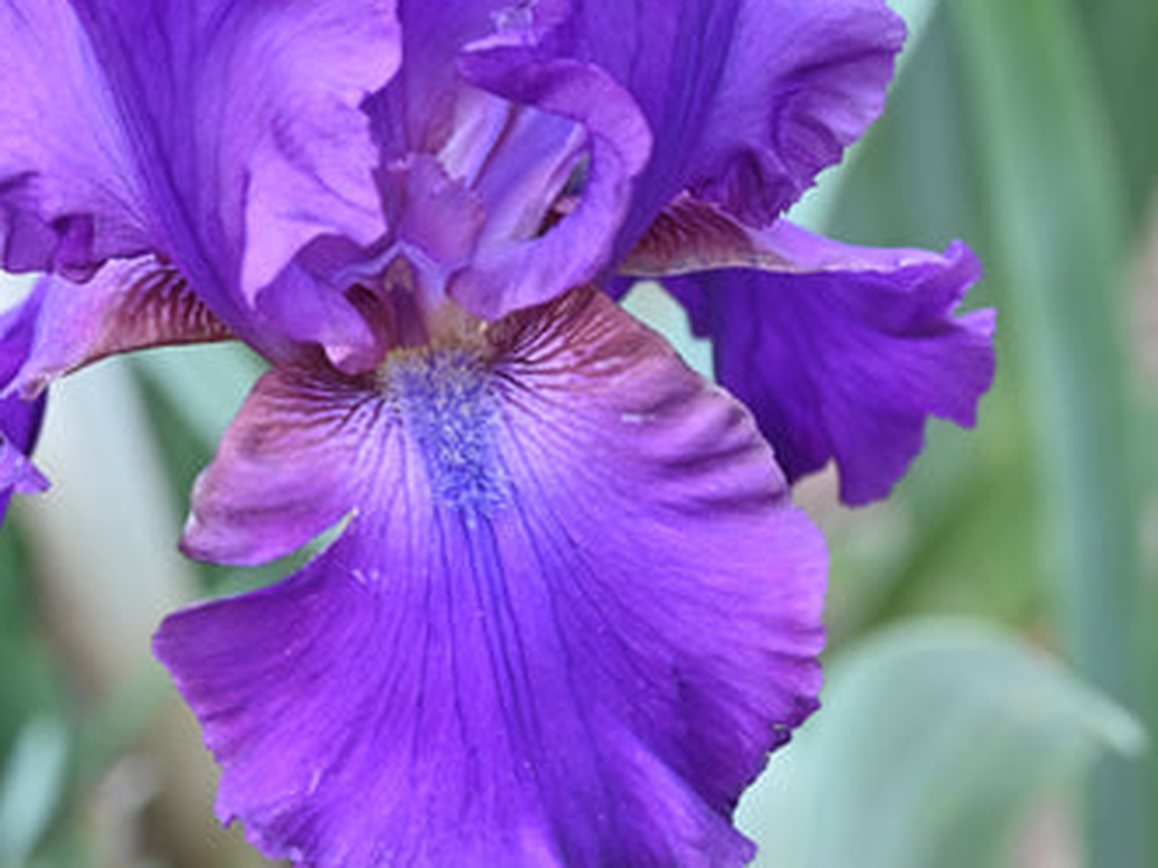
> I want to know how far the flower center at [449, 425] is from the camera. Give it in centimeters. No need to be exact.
40
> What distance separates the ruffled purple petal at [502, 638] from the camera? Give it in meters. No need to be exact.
0.38
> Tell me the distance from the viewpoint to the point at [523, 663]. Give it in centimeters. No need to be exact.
38
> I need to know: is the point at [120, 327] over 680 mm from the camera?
No.
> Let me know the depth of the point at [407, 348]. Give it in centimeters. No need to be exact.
41
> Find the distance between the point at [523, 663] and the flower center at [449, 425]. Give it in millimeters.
34
